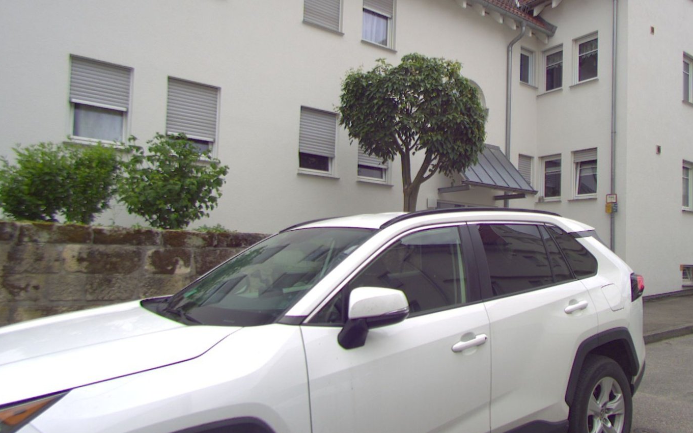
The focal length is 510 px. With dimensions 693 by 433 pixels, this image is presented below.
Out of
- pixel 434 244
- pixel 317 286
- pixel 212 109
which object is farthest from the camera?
pixel 212 109

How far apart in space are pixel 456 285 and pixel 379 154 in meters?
5.09

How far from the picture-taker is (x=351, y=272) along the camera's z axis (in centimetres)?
392

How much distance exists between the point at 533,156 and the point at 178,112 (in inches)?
352

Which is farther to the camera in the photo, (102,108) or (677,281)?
(677,281)

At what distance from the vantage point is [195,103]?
862cm

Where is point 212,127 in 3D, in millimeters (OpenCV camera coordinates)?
(-2210, -1428, 8710)

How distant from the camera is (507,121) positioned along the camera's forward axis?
12.4 m

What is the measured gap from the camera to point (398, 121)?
7.86 meters

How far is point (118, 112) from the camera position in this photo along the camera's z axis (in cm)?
818

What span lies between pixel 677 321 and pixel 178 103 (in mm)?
8828

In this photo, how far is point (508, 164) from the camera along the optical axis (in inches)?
460

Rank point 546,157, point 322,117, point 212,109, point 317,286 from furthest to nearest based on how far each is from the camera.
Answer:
point 546,157
point 322,117
point 212,109
point 317,286

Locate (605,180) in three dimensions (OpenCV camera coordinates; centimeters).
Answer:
(606, -83, 1136)

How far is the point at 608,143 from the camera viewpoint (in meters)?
11.3

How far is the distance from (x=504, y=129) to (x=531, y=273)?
950 cm

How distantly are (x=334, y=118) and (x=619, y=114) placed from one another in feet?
21.8

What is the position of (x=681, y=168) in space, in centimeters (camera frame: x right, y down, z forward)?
(853, -117, 1218)

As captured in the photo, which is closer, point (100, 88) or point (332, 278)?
point (332, 278)

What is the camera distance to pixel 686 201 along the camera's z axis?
12.2 metres

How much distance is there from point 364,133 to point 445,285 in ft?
15.9

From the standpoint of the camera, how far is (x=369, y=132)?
8.36m

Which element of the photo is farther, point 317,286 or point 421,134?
point 421,134
